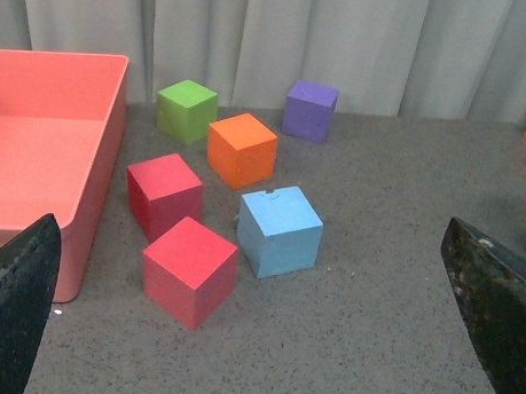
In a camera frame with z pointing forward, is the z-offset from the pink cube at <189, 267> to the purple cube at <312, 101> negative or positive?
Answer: Positive.
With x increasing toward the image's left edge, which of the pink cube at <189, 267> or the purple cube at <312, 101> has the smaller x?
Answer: The purple cube.
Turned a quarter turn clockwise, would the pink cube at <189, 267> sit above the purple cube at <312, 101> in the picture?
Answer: Yes.
